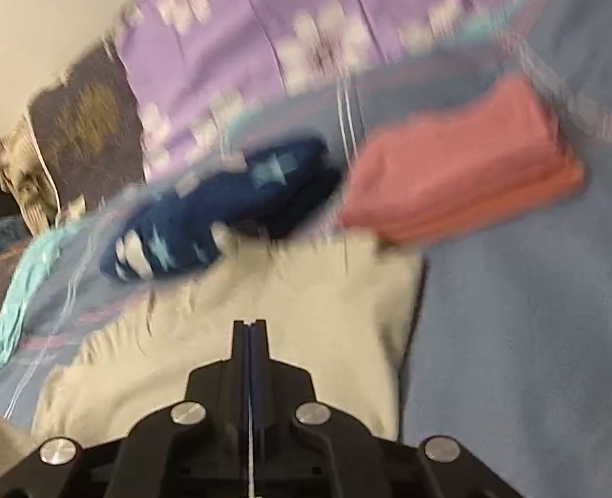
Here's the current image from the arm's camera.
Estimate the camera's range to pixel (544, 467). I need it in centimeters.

16.1 centimetres.

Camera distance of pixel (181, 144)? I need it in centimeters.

107.6 centimetres.

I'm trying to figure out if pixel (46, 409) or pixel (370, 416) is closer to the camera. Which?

Pixel (370, 416).

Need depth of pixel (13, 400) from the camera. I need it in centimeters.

57.4 centimetres.

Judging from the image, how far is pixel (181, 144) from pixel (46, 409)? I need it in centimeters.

82.1 centimetres.

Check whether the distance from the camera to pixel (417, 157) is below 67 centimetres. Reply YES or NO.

YES.

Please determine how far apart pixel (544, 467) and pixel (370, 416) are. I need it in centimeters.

10.8 centimetres.

